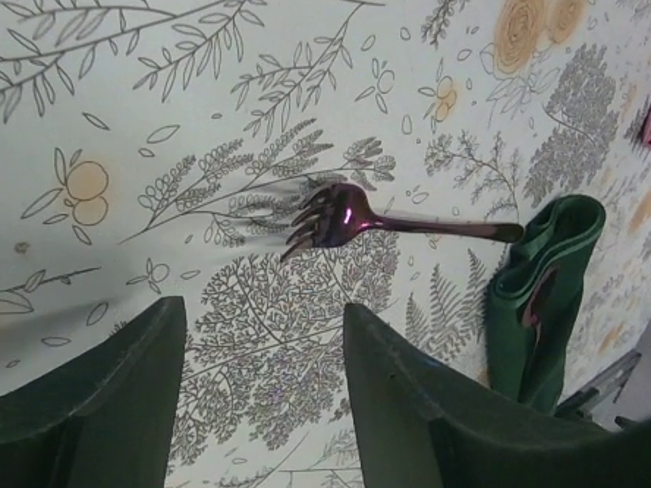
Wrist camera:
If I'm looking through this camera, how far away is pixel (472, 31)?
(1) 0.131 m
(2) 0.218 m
(2) 0.218 m
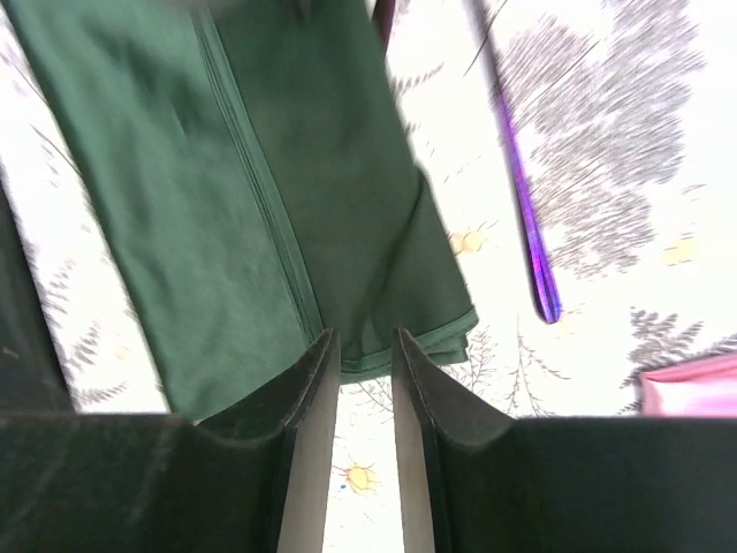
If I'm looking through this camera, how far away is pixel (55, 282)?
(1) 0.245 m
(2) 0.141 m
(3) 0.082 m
(1) 0.245 m
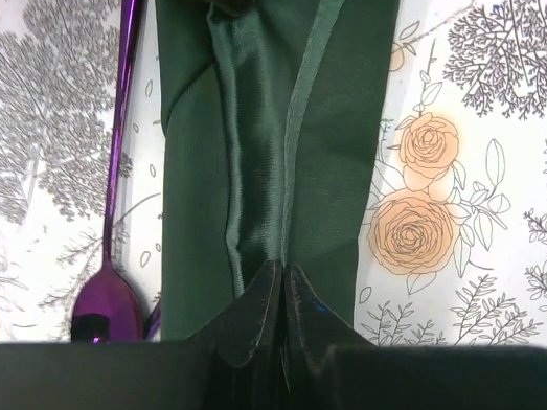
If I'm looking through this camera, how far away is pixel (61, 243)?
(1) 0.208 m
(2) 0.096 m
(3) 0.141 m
(1) 0.208 m
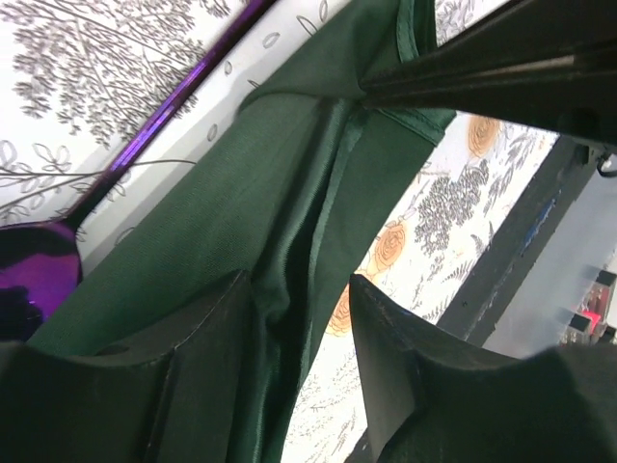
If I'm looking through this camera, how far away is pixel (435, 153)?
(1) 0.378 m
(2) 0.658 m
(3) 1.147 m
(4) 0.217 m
(4) 0.217 m
